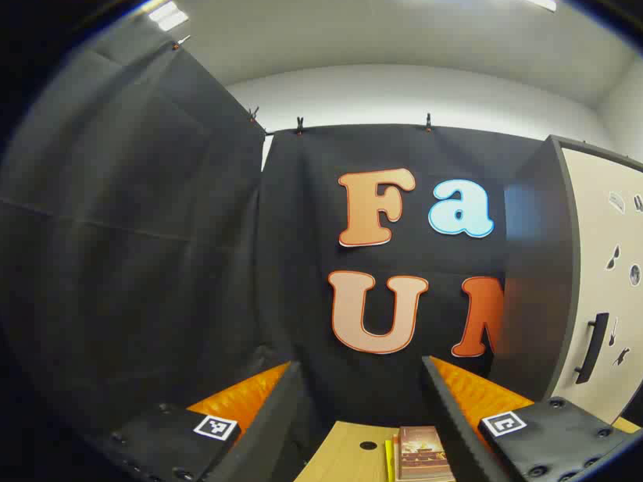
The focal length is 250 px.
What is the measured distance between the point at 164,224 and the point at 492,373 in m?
0.957

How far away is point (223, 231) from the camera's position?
761 millimetres

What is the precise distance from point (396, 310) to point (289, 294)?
0.379 metres

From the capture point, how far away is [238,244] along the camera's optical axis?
32.82 inches

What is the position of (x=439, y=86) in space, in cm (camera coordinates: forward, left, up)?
(119.6, -71.3, 117.0)

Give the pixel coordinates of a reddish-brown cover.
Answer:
[421, 456]

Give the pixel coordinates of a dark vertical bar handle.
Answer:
(591, 349)

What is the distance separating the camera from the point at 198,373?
0.543 metres

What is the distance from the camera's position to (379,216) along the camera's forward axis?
844 millimetres

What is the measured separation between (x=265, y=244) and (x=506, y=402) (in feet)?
2.900

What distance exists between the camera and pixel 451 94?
1163 mm

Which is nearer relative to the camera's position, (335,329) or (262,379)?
(262,379)

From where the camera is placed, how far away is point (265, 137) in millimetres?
1059

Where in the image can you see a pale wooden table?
[343,480]

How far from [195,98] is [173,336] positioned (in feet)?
2.422

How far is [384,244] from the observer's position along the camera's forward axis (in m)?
0.812

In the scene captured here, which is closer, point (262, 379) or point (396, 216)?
point (262, 379)

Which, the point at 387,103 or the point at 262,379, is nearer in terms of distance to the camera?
the point at 262,379

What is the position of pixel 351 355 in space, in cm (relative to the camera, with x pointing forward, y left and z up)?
(77.0, -9.3, -44.8)

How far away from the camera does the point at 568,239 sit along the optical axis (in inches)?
9.76

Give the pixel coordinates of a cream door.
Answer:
[621,279]
